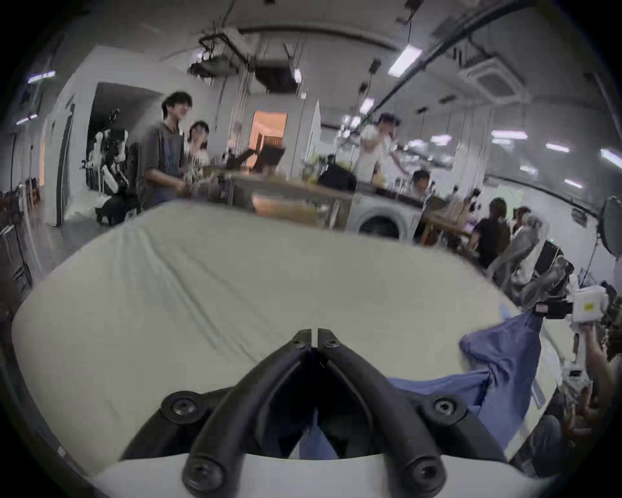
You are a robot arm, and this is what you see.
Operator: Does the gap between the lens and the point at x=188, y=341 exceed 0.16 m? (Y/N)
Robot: Y.
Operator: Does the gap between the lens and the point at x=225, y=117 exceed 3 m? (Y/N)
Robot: Y.
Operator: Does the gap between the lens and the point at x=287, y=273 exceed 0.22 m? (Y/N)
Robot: Y.
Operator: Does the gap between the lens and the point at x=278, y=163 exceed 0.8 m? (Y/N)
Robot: Y.
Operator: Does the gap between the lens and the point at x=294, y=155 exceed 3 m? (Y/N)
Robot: Y.
